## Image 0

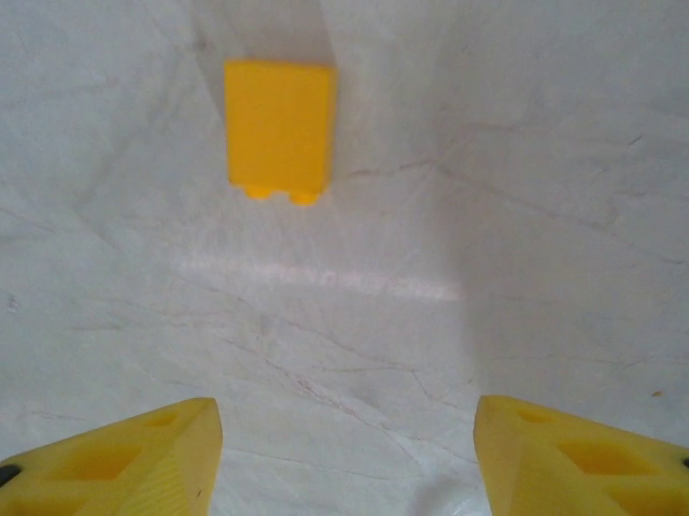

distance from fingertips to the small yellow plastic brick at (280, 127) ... 8.5 centimetres
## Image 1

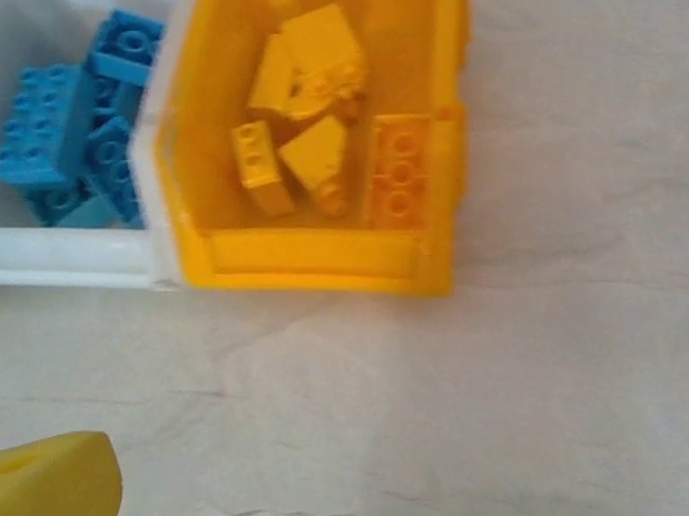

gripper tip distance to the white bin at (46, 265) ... 24.9 centimetres
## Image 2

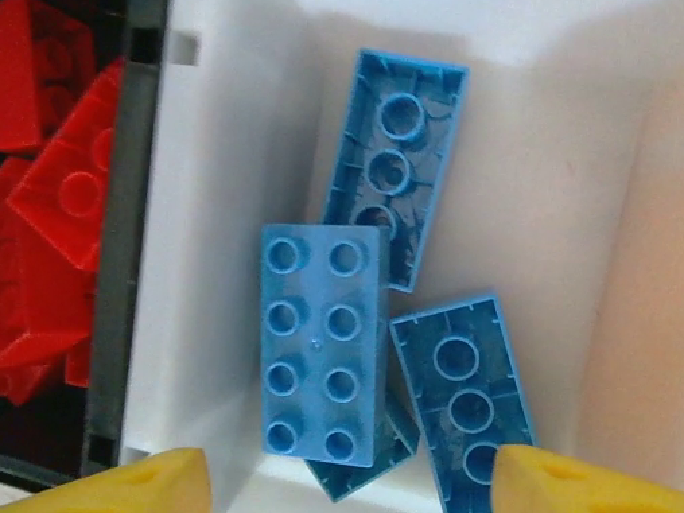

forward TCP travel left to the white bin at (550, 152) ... 9.2 centimetres
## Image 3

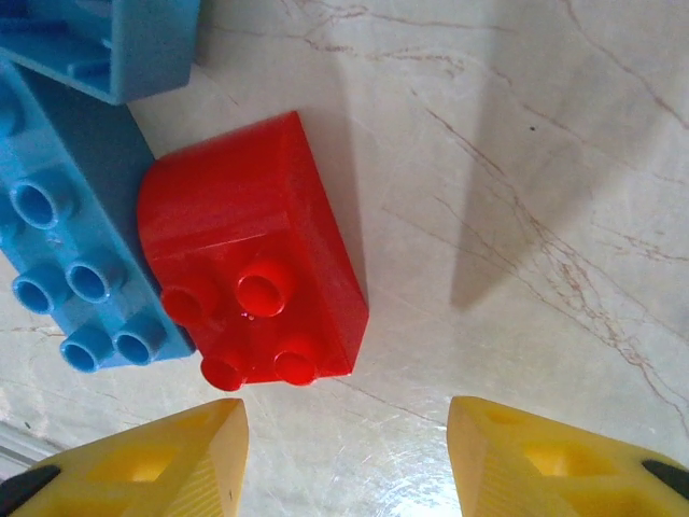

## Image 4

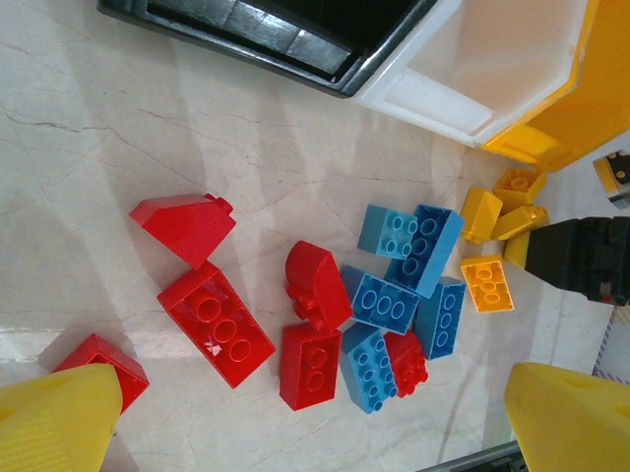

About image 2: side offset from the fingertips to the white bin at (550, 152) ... Right: 6.1 centimetres
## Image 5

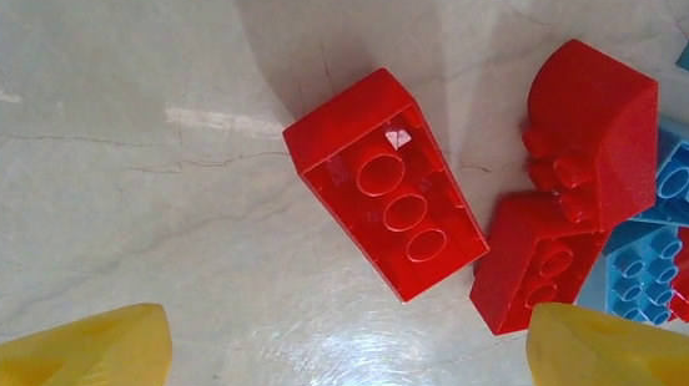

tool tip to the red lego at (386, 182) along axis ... 3.9 centimetres
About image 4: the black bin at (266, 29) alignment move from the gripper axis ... Left: 1.9 centimetres and up: 8.0 centimetres
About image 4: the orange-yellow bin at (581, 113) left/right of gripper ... Right
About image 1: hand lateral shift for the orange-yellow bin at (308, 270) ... Left: 4.5 centimetres
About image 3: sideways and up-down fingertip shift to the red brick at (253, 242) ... Left: 1.6 centimetres and up: 4.3 centimetres
